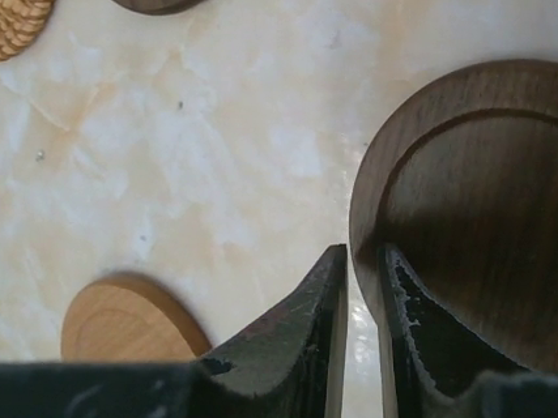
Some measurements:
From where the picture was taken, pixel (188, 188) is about 8 in away.
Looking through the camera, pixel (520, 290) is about 5 in away.
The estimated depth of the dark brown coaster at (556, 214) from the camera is 5 in.
